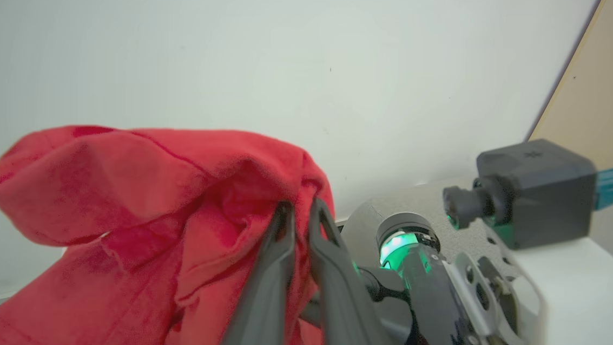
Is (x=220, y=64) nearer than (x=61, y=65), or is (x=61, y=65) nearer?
(x=61, y=65)

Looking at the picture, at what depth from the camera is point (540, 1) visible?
0.921m

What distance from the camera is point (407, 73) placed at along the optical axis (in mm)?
783

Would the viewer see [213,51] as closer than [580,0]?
Yes

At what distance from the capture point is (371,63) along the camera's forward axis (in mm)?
700

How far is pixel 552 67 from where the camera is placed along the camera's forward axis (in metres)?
1.176

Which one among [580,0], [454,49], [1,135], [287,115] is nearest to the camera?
[1,135]

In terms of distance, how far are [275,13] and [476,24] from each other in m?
0.692

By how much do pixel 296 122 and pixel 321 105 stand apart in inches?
3.14

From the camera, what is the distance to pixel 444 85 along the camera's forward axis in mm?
891

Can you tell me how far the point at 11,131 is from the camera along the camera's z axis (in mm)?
386

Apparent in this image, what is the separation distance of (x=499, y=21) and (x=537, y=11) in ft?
0.745

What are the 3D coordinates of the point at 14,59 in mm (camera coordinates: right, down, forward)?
(-440, -170, 350)

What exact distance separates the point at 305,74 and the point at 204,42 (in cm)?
23.3

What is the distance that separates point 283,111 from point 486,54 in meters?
0.790

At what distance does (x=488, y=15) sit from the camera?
0.834m

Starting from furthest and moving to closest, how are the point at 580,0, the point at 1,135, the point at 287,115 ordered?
1. the point at 580,0
2. the point at 287,115
3. the point at 1,135

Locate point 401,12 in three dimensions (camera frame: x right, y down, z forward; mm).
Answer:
(242, -408, 667)

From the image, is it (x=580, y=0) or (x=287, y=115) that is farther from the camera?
(x=580, y=0)

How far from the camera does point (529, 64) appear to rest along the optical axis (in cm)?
108.2

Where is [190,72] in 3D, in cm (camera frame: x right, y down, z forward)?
(-22.2, -19.2, 48.8)

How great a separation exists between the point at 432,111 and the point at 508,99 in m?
0.476

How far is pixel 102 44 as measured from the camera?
1.311 feet
